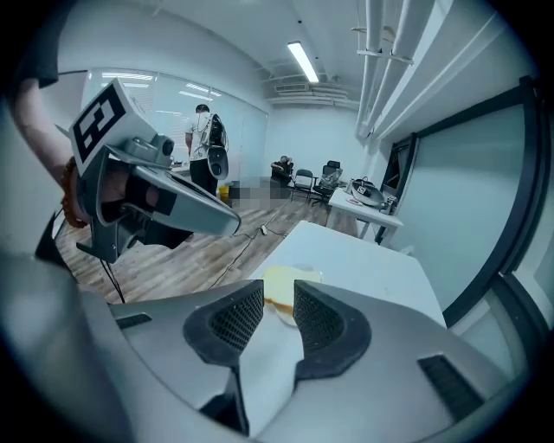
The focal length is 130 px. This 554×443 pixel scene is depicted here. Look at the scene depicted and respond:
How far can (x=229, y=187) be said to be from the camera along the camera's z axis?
2915 millimetres

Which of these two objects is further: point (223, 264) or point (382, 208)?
point (223, 264)

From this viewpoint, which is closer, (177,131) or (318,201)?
(177,131)

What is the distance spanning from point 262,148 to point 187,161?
2.581 meters

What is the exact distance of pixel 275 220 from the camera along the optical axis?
2.222m

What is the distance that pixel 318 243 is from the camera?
0.490 m

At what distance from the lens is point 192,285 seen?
0.963 m

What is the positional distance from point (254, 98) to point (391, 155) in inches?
145.38

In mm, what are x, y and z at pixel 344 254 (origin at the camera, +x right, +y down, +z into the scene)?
(240, 131, 443)

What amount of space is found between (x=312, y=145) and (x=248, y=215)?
292.2cm

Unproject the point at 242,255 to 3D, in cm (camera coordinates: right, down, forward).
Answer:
(-39.6, 40.5, 139.0)

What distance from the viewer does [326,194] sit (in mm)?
2932

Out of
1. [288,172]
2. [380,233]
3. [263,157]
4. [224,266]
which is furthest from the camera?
[263,157]

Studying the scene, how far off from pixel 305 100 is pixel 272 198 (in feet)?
9.766

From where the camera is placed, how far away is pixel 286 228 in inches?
79.31

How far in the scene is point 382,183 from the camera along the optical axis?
2206 millimetres

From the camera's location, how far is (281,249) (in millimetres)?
428

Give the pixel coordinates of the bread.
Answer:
(281, 283)
